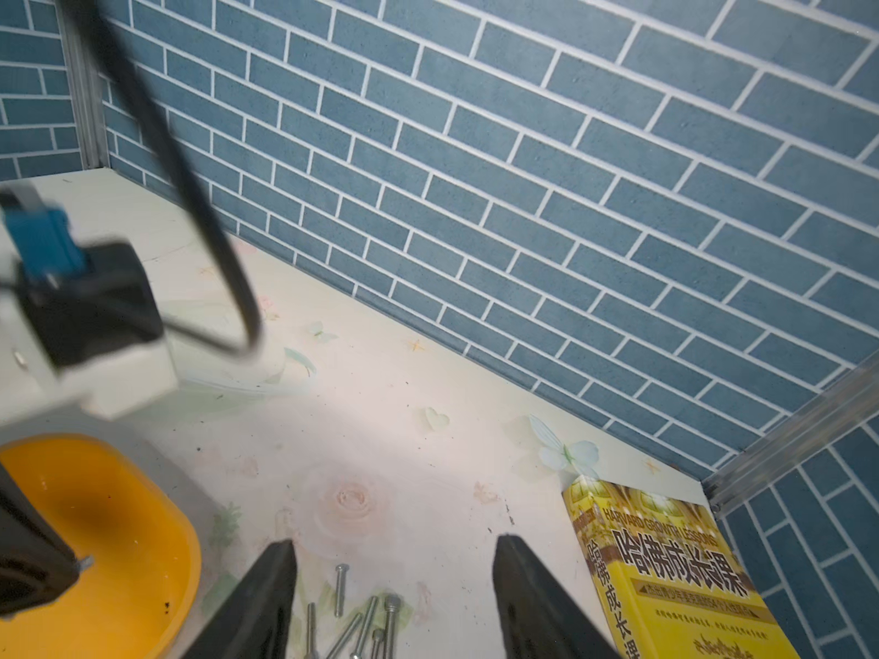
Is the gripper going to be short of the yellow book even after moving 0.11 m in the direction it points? Yes
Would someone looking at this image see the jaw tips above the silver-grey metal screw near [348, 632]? Yes
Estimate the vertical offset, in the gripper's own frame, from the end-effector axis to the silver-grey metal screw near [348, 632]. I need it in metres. Down: 0.220 m
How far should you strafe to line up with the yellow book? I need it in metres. Right: 0.276 m
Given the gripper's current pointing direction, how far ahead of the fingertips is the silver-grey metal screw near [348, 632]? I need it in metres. 0.096 m
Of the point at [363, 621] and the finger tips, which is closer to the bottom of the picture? The point at [363, 621]
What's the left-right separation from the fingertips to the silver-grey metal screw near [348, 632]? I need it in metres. Left: 0.029 m
